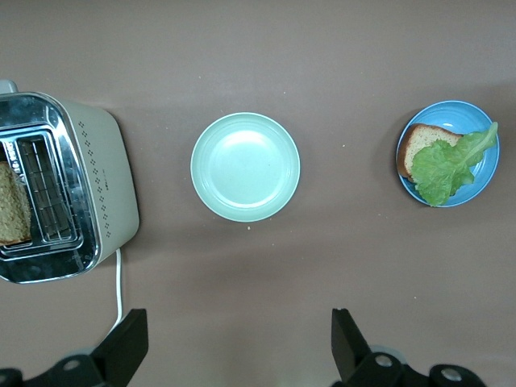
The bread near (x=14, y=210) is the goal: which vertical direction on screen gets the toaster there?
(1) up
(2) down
2

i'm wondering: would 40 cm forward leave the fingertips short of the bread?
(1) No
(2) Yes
1

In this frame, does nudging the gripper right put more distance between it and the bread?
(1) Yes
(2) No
1

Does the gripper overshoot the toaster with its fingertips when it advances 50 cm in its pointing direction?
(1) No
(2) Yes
2

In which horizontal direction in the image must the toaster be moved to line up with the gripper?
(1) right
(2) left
1

